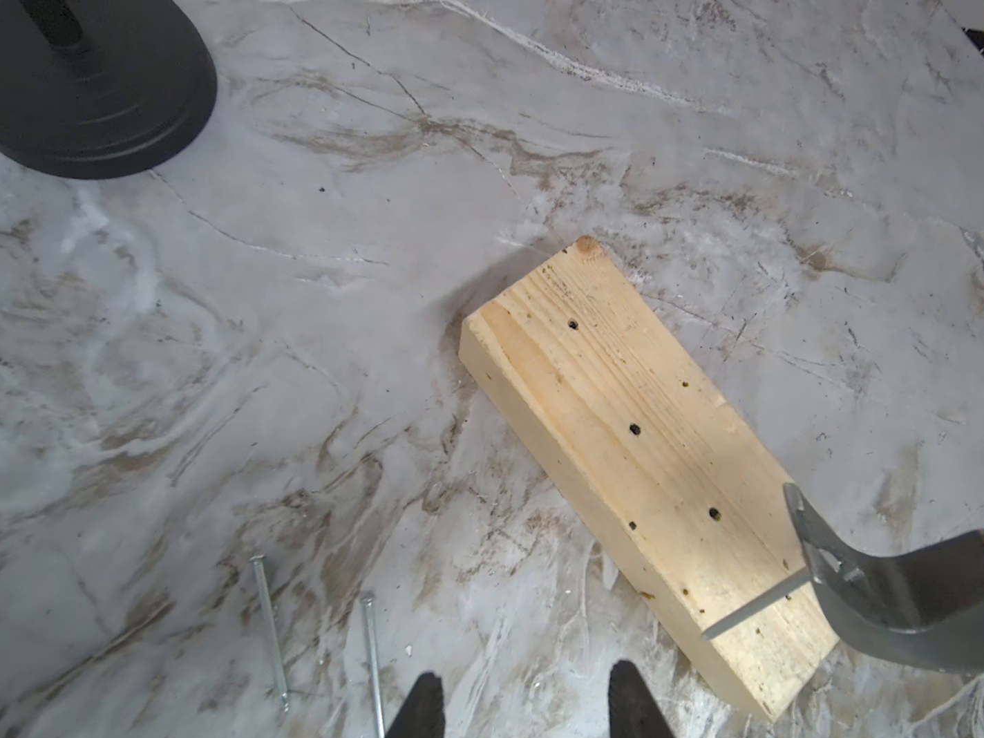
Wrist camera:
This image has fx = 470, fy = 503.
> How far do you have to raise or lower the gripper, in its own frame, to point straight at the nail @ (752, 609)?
down: 6.0 centimetres
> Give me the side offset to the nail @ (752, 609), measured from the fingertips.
right: 10.0 centimetres
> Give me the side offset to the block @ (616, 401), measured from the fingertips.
right: 4.7 centimetres
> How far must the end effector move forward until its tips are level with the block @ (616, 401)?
12.6 centimetres
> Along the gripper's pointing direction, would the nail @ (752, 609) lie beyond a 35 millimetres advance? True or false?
true
